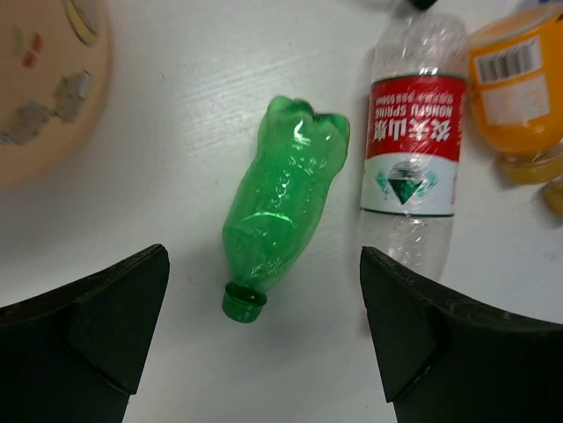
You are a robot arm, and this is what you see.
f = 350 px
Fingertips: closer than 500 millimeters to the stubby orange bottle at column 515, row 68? Yes.
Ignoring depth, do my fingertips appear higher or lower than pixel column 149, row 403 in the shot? Higher.
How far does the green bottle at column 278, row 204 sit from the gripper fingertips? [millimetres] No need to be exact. 74 millimeters.
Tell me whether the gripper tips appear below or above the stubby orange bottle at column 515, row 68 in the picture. Below.
